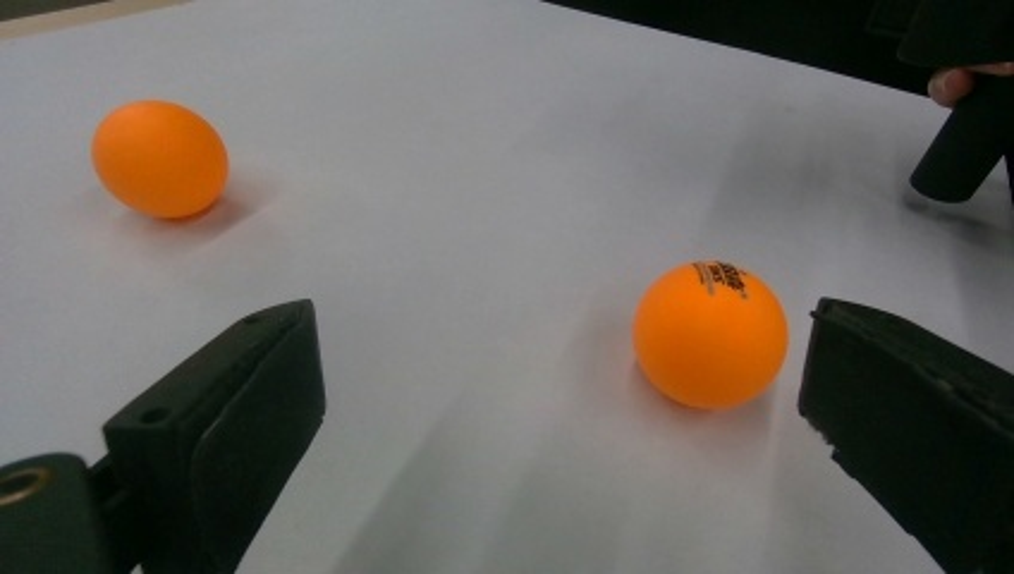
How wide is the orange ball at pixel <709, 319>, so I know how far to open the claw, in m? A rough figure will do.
0.04 m
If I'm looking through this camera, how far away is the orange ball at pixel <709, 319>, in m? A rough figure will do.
0.13 m
